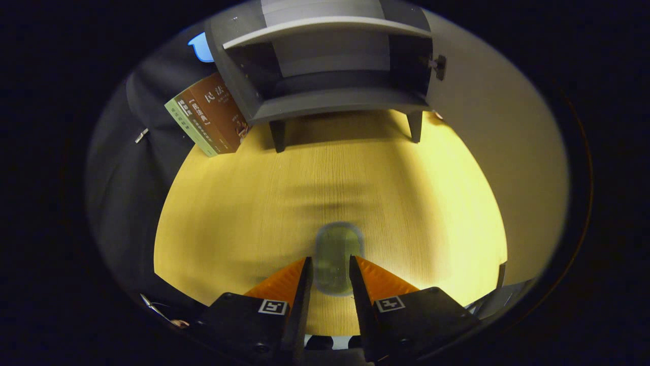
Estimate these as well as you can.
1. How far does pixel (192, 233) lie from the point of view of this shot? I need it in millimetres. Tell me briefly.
Seen from the camera, pixel (192, 233) lies at a depth of 260 millimetres.
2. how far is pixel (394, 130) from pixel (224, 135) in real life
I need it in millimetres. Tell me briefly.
Going straight from pixel (224, 135) to pixel (394, 130) covers 435 millimetres.
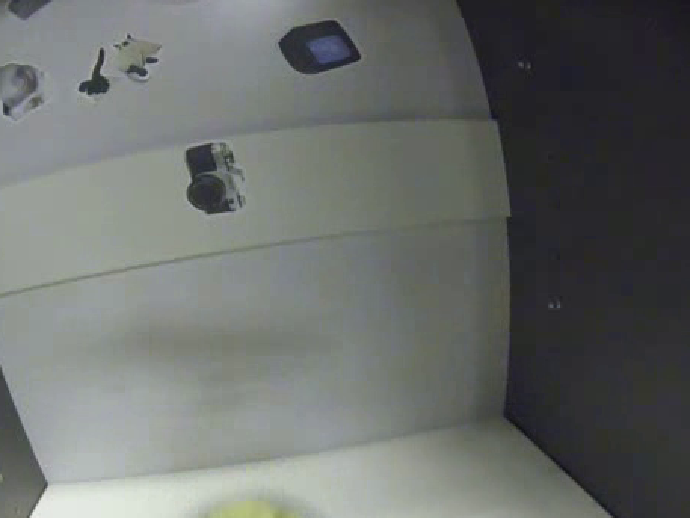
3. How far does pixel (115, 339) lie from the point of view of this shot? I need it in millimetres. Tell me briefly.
Seen from the camera, pixel (115, 339) lies at a depth of 259 millimetres.
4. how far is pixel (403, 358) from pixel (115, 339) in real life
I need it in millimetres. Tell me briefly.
Going straight from pixel (115, 339) to pixel (403, 358) covers 176 millimetres.
